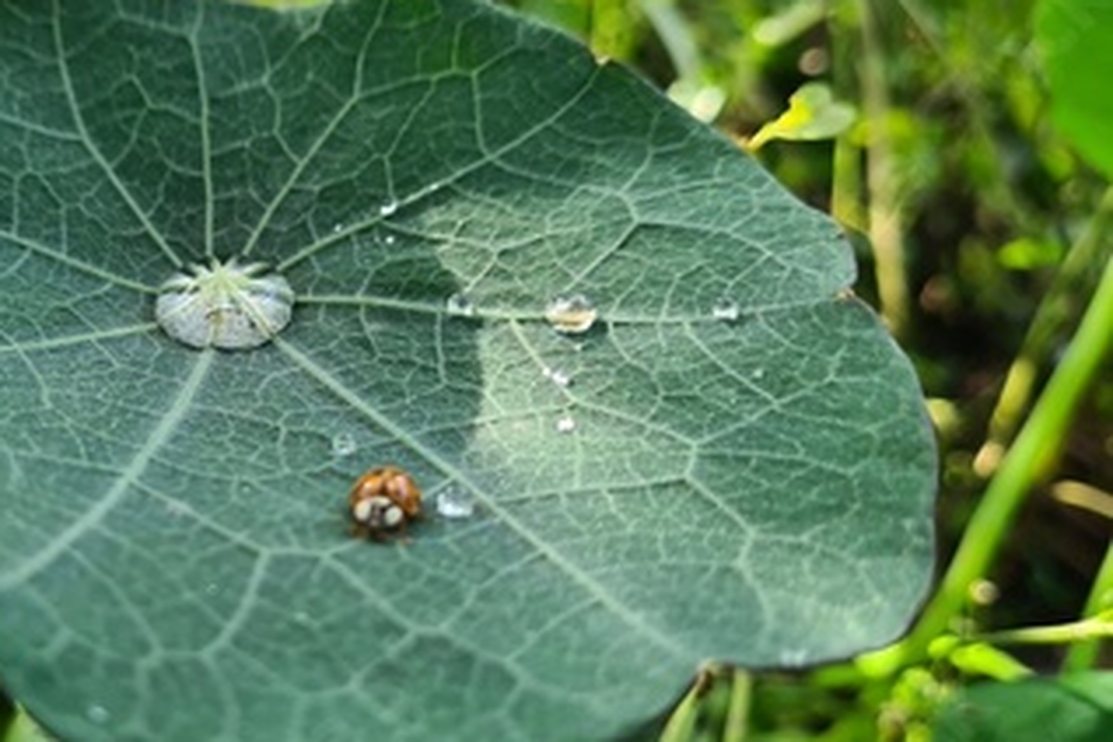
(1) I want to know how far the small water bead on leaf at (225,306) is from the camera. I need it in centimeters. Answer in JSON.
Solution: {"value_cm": 20.5}
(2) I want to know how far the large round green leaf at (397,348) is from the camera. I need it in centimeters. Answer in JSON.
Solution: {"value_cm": 20.1}
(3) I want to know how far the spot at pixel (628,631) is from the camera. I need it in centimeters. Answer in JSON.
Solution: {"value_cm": 16.7}
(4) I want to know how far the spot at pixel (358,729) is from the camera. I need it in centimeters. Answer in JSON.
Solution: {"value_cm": 15.8}
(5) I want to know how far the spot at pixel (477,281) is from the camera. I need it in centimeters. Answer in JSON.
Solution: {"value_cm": 20.3}
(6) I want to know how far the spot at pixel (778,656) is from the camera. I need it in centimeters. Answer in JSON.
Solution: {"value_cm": 16.3}
